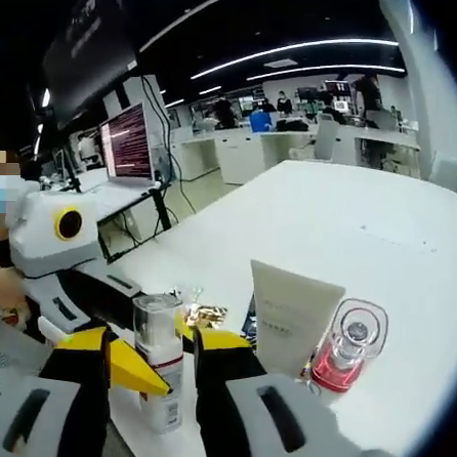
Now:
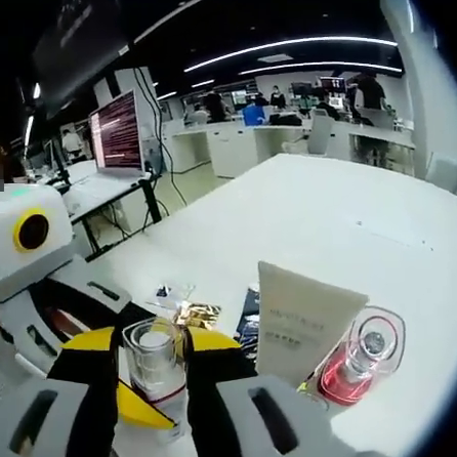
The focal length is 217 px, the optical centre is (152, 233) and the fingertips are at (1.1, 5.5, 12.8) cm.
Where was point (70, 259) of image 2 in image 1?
[92, 258]
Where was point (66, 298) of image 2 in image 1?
[88, 286]
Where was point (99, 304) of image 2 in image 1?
[115, 291]
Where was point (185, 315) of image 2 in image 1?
[195, 316]
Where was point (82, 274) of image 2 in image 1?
[102, 269]
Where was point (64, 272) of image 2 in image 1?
[87, 265]
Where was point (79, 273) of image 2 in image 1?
[99, 267]
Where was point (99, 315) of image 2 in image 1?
[115, 299]
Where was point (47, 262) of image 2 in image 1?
[77, 254]
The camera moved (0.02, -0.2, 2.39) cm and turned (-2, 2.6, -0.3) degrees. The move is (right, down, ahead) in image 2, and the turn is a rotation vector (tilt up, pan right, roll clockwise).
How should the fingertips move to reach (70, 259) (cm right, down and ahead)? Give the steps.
Same point in image 1: (92, 258)
Lens distortion: small
Corrected for the turn = (92, 258) rotated by (2, -2.6, 0.3) degrees = (81, 250)
Shift in x = 81 - 70 = 11 px
Pixels from centre = 81 - 152 = -71 px
Depth = (focal length * move right - pixels from centre * move ahead) / shift = (217 * 0.02 - (-71) * 2.39) / 11 = (4.34 - (-169.69)) / 11 = 174.03 / 11 = 15.8 cm
Right of the camera ~ -6.4 cm
Down from the camera ~ 2.1 cm
Offset = (right, down, depth) - fingertips = (-6.4, 2.1, 15.8) - (1.1, 5.5, 12.8) = (-7.5, -3.4, 3.0) cm
Between the fingers? no
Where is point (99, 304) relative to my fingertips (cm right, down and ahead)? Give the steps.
Same point in image 1: (115, 291)
Lens distortion: too large to triangulate
Depth by eye ~ 14.1 cm
Right of the camera ~ -3.6 cm
Down from the camera ~ 5.0 cm
Offset = (right, down, depth) - fingertips = (-3.6, 5.0, 14.1) - (1.1, 5.5, 12.8) = (-4.7, -0.5, 1.3) cm
Between the fingers? maybe
